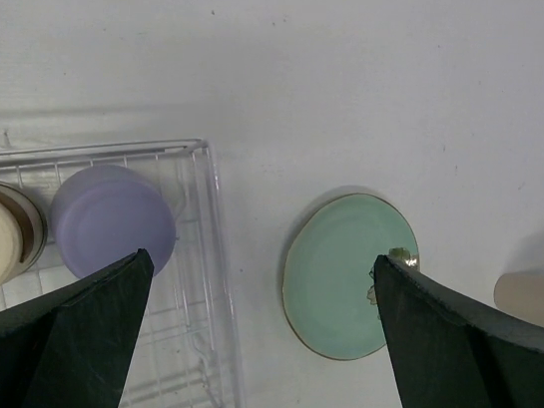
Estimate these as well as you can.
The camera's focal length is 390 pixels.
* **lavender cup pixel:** (114, 217)
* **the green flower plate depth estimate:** 475 millimeters.
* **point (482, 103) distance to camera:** 576 millimeters.
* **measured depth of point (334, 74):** 468 millimeters.
